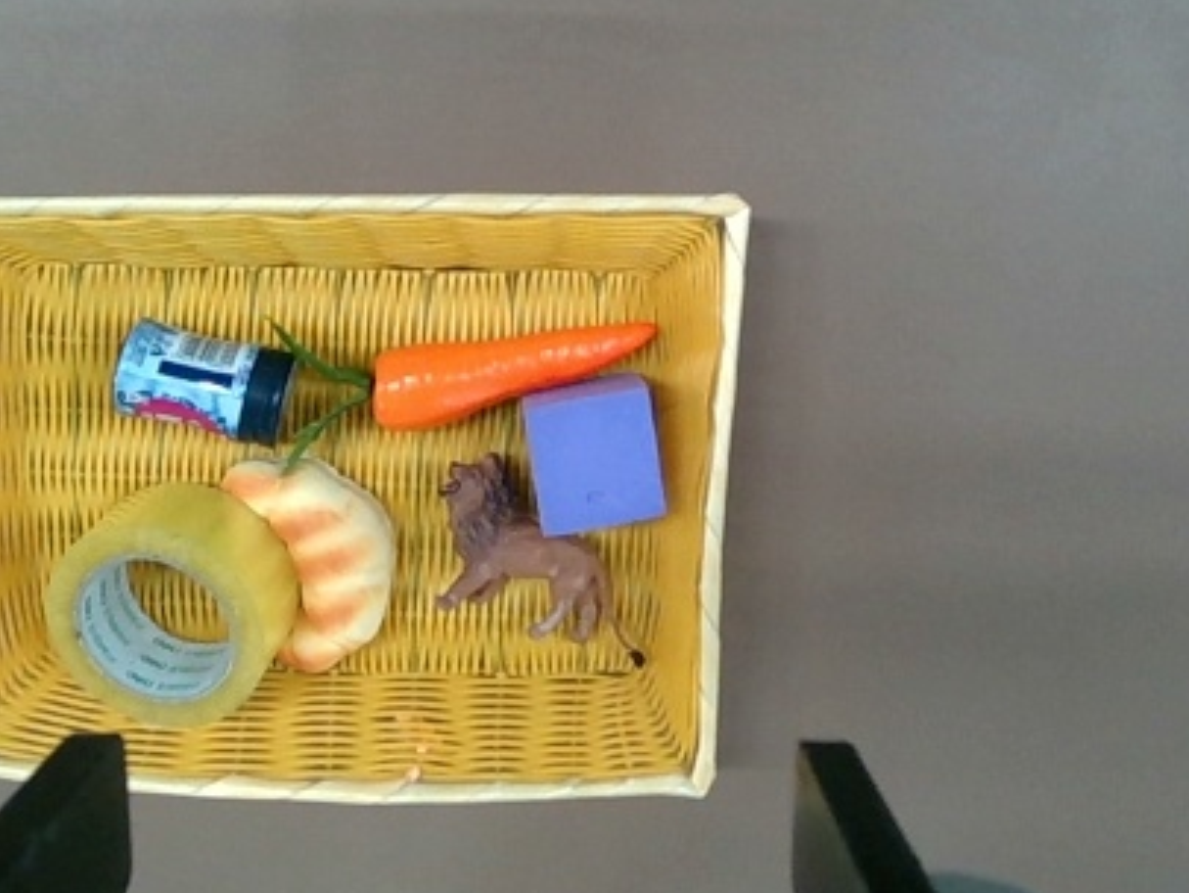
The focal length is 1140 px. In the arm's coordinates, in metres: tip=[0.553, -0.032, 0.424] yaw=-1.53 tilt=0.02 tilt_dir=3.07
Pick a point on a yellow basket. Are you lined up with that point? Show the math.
Yellow basket: pixel (321, 756)
Spot straight below the gripper: (519, 365)
Error right in the picture ≈ -0.101 m
Error up in the picture ≈ -0.194 m
Picture right, in the arm's axes = (cos(yaw), sin(yaw)) = (cos(-1.53), sin(-1.53)) = (0.041, -0.999)
Picture up, in the arm's axes = (-sin(yaw), cos(yaw)) = (0.999, 0.041)
Move = error right × picture right + error up × picture up = -0.101 × (0.041, -0.999) + (-0.194) × (0.999, 0.041) = (-0.198, 0.093) m
New position = tip + move = (0.553, -0.032) + (-0.198, 0.093) = (0.355, 0.061) m
Distance to move = √((-0.198)² + 0.093²) = 0.219 m
Lined up (within 0.02 m)? 0.219 ≥ 0.02, so no
